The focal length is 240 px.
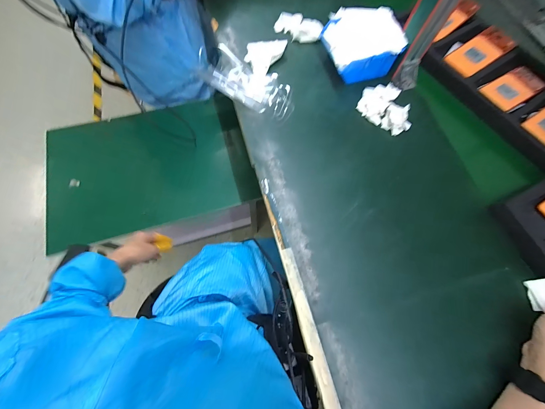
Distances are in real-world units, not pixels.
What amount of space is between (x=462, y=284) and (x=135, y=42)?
2.959ft

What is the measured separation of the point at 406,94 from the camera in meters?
0.49

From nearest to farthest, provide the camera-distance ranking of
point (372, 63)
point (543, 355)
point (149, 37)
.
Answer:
point (543, 355)
point (372, 63)
point (149, 37)

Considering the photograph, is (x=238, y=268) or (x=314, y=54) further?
(x=314, y=54)

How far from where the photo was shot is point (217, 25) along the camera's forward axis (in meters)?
0.56

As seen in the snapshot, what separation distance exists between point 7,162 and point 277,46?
156.6 centimetres

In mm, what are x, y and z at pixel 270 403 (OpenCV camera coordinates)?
(-2, 198, 235)

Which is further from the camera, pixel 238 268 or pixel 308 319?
pixel 238 268

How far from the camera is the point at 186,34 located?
0.68 metres

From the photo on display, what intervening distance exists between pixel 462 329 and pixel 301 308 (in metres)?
0.24

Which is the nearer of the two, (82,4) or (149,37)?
(82,4)

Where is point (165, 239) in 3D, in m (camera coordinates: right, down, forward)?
(-0.243, 0.080, 0.537)

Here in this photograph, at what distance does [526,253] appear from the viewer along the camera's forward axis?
0.37 m

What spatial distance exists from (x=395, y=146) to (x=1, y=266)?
5.599 feet

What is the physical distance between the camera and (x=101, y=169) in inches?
26.49

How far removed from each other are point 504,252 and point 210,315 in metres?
0.48

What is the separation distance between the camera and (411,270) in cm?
40.1

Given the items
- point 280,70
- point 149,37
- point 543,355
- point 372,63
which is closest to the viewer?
point 543,355

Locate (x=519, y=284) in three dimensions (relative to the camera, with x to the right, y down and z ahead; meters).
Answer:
(0.392, 0.126, 0.374)

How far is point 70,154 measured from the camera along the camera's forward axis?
2.218 ft

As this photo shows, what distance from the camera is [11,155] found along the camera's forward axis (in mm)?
1249

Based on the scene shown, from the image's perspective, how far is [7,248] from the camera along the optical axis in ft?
3.74

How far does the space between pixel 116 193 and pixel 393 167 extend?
0.70 metres
